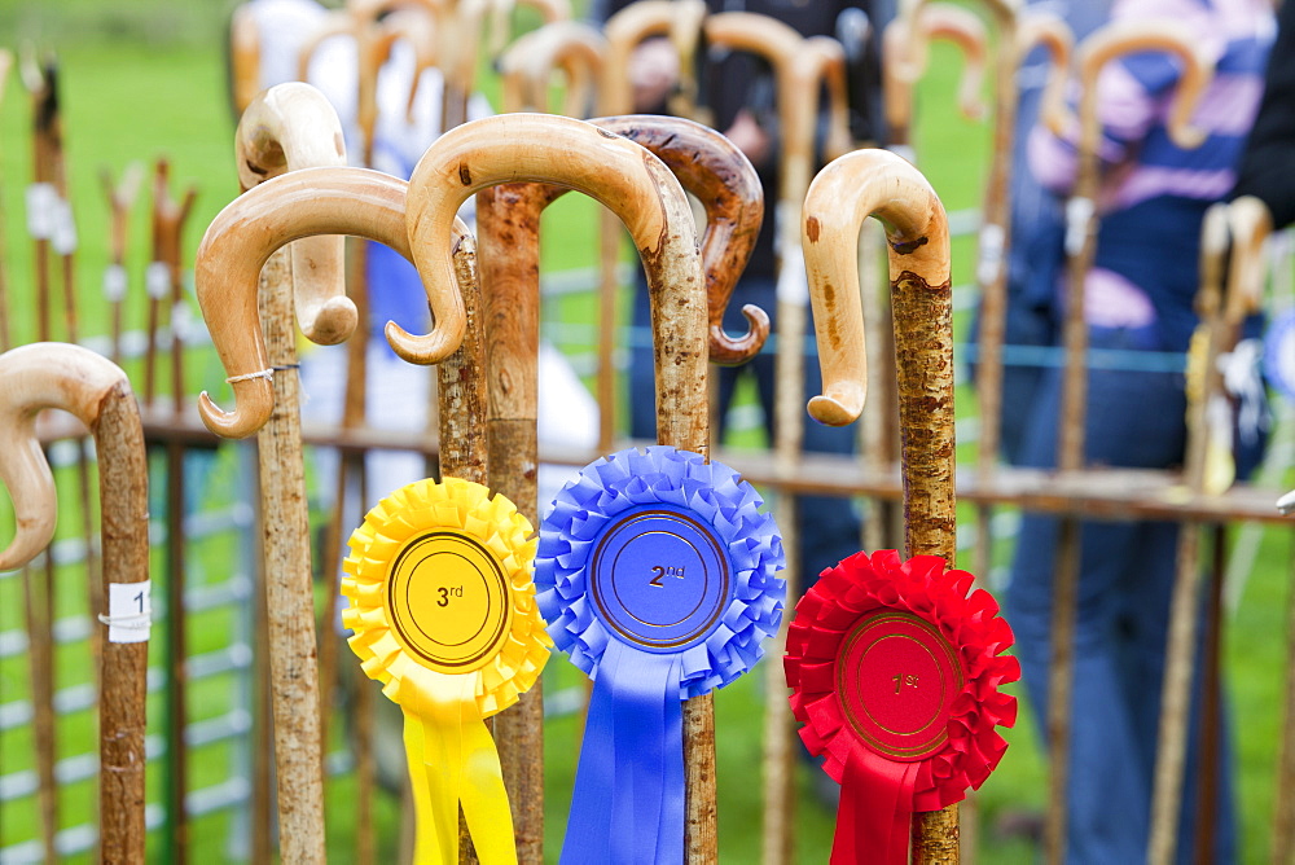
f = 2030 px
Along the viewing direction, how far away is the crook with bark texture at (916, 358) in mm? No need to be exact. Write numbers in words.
Nine hundred thirty-three millimetres.
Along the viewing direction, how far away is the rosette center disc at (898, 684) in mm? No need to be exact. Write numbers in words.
Nine hundred nine millimetres.
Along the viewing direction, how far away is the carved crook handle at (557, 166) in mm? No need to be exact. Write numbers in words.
Eight hundred eighty-eight millimetres.
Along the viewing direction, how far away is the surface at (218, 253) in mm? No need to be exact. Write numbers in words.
Nine hundred eight millimetres.
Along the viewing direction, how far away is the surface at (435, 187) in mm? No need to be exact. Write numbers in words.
Eight hundred eighty-four millimetres.
